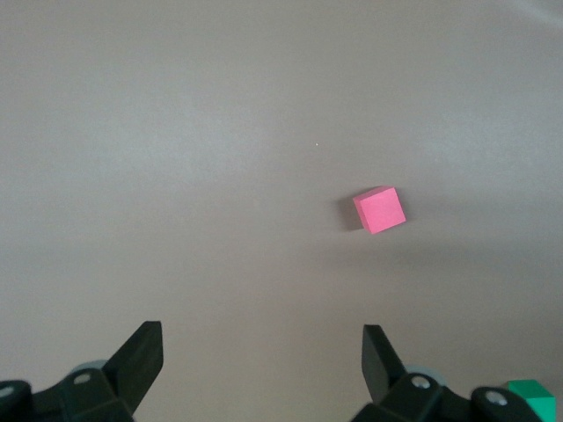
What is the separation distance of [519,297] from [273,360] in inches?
18.55

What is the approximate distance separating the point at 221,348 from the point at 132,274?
217 millimetres

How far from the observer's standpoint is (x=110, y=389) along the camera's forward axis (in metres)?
0.100

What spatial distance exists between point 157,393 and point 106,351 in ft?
0.424

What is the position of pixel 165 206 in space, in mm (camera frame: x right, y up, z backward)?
(-213, 16, -613)

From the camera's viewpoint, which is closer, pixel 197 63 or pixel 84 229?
pixel 197 63

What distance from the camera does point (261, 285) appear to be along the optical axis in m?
0.629

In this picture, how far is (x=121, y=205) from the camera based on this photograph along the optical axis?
615 millimetres

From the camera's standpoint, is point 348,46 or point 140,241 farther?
point 140,241

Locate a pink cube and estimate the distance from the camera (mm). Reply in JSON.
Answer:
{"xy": [380, 211], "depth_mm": 546}

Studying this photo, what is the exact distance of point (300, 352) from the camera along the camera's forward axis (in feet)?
2.115

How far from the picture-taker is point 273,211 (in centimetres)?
61.0

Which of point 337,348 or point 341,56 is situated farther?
point 337,348

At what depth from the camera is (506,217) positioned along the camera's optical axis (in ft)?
1.974

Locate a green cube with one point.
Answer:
[533, 397]

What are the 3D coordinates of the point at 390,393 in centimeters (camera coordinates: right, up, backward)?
(3.2, -5.3, -10.1)

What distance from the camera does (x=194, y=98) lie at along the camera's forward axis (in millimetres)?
587

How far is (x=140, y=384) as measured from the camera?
0.131 metres

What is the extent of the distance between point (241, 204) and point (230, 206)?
0.82 inches
